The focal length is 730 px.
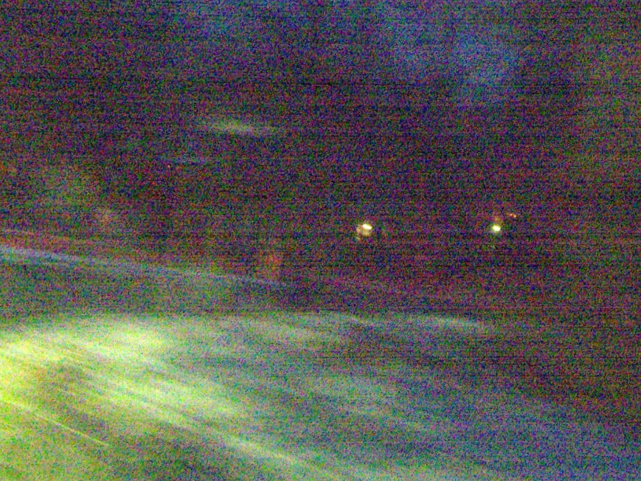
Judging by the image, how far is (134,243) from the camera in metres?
31.0

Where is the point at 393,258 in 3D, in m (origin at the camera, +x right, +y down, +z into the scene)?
(3.00, 0.70, 29.31)

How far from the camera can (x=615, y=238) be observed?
590cm

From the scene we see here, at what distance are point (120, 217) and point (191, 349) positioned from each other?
21.7m

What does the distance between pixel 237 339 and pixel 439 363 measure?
215 cm

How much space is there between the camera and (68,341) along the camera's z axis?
25.1 feet

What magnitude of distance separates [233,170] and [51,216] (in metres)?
26.2

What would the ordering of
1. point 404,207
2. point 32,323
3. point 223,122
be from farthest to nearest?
point 404,207, point 32,323, point 223,122

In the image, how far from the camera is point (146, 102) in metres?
33.0

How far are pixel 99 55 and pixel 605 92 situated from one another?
89.9 feet

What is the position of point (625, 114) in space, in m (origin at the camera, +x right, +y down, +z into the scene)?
(2.69, -1.08, 6.08)

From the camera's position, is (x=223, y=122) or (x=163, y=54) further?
(x=163, y=54)

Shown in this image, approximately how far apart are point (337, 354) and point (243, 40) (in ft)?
10.5

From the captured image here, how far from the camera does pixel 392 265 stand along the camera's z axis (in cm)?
2923

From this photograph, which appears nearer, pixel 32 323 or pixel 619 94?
pixel 619 94

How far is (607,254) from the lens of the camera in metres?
6.24

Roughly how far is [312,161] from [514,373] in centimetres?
2589

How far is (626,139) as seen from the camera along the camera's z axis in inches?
239

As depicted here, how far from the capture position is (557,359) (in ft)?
21.4

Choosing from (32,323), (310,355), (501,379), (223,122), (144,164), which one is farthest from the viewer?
(144,164)

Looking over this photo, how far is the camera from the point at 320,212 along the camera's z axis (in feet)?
98.9

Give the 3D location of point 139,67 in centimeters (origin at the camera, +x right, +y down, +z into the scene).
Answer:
(-747, -713, 3364)
